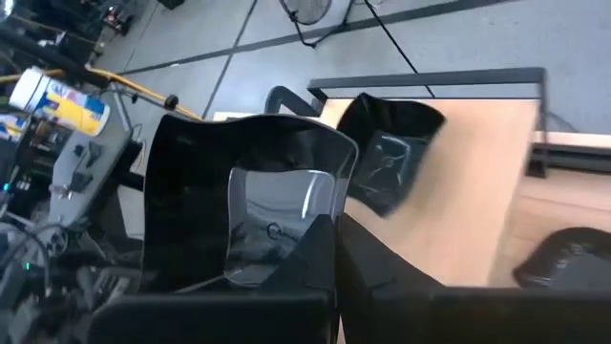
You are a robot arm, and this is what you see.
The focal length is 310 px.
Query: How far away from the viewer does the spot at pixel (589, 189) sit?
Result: ~11.4 in
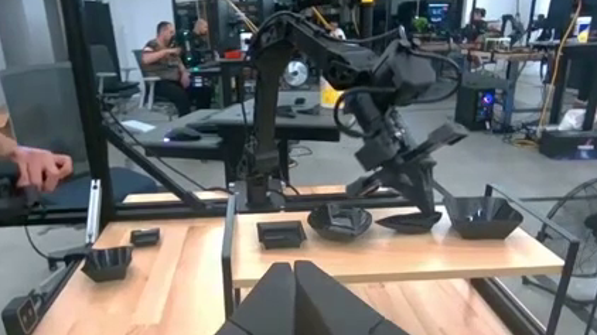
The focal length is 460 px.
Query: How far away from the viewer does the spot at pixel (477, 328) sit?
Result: ~26.4 in
